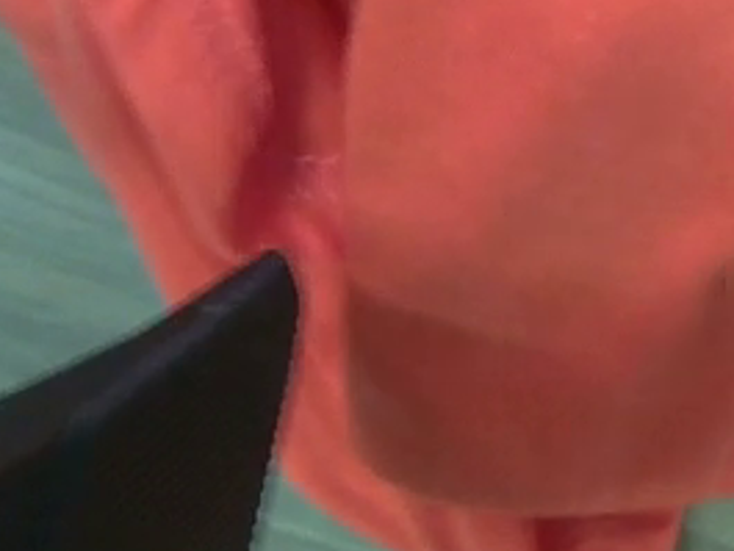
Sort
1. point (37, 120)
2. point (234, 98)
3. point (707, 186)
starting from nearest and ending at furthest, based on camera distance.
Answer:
point (707, 186)
point (234, 98)
point (37, 120)

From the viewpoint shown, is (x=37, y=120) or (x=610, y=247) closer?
(x=610, y=247)

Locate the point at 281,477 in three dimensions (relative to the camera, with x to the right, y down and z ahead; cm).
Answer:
(-1.4, 3.5, 20.5)

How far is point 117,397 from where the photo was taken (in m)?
0.103

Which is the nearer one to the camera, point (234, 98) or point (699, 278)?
point (699, 278)

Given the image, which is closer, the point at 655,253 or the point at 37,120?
the point at 655,253

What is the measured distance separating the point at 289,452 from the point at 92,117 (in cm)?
6.2

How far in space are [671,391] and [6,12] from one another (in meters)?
0.118

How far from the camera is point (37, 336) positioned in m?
0.213

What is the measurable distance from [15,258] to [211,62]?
0.246 ft

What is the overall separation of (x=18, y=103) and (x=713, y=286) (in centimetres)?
12.8

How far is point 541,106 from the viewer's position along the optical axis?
12.1cm

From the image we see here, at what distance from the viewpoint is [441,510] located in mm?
167

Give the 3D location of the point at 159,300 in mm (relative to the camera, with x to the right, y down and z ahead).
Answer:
(-35, 4, 203)

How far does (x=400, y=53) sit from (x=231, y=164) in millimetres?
42

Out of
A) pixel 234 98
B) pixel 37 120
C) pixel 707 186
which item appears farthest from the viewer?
pixel 37 120

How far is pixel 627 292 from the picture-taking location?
13.3cm

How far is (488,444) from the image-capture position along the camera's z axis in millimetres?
153

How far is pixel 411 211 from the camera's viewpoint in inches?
5.23

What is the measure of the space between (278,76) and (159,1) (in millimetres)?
19

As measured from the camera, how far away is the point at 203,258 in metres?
0.181

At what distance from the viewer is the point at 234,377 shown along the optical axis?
13.2cm

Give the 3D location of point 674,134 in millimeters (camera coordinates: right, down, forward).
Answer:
(35, -16, 120)
